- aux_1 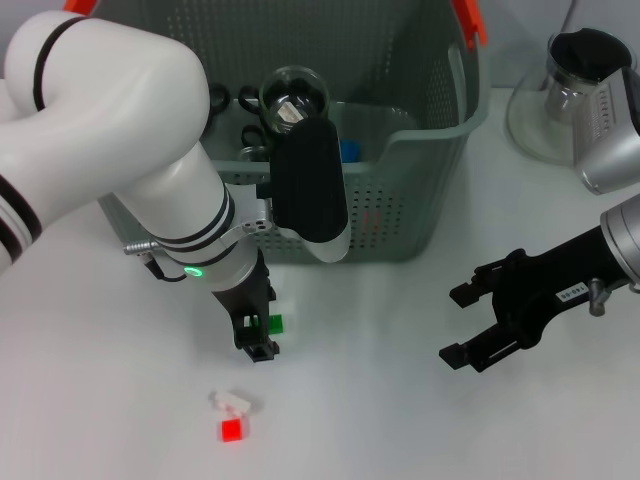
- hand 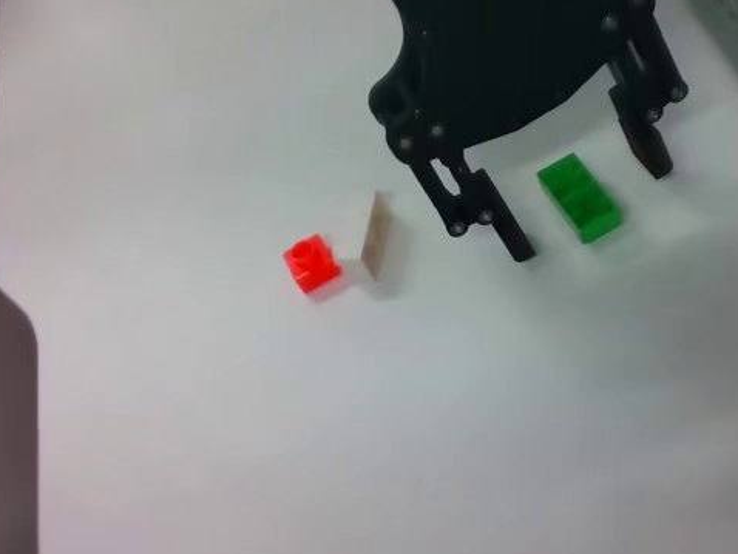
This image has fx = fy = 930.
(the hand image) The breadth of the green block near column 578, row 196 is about 16 mm.
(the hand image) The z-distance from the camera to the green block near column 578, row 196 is 320 mm.
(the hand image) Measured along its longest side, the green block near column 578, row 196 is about 32 mm.
